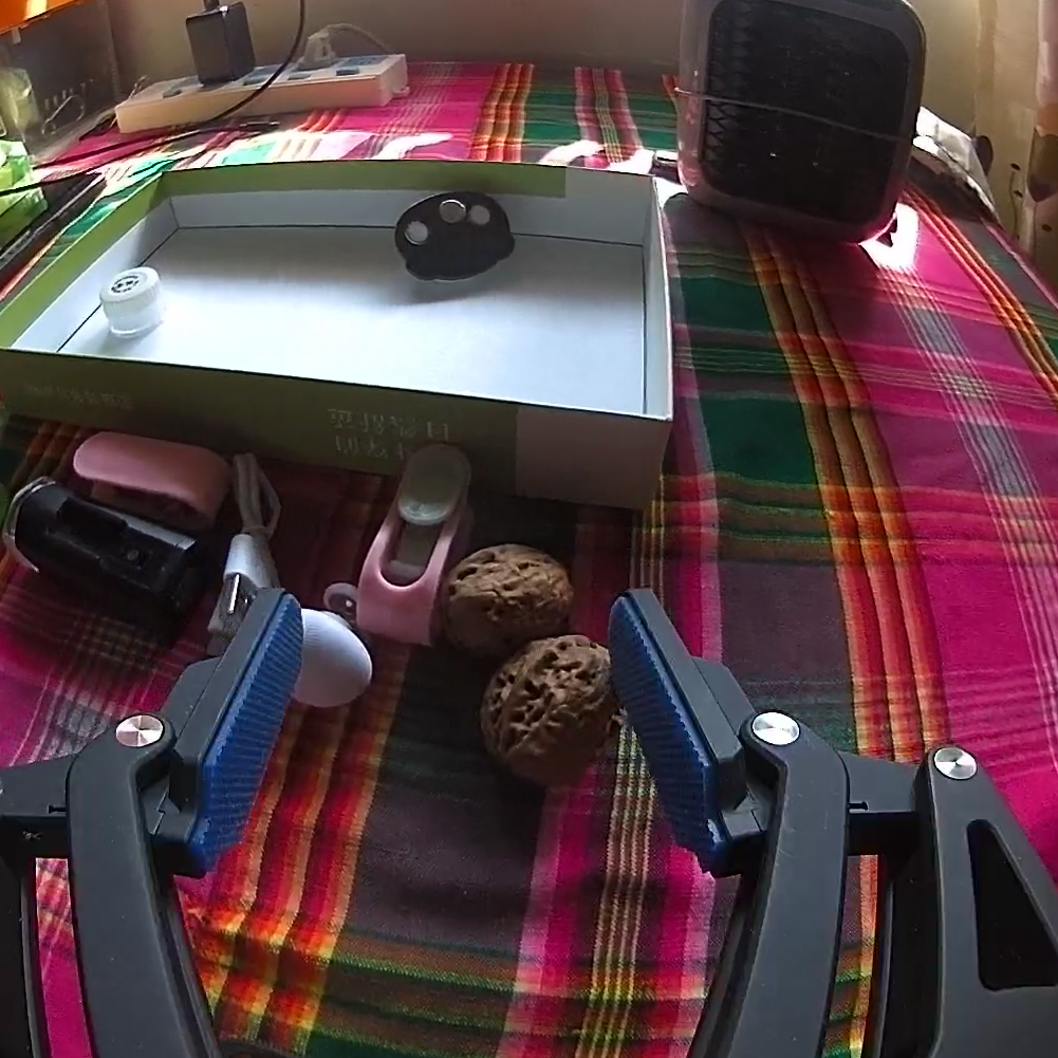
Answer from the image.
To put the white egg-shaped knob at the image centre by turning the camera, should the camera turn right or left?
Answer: Left
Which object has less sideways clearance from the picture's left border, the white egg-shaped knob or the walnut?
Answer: The white egg-shaped knob
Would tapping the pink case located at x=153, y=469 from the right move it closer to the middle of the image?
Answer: No
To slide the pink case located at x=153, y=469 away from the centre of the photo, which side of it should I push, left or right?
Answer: Right
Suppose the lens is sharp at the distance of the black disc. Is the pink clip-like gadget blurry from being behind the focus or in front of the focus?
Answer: In front of the focus
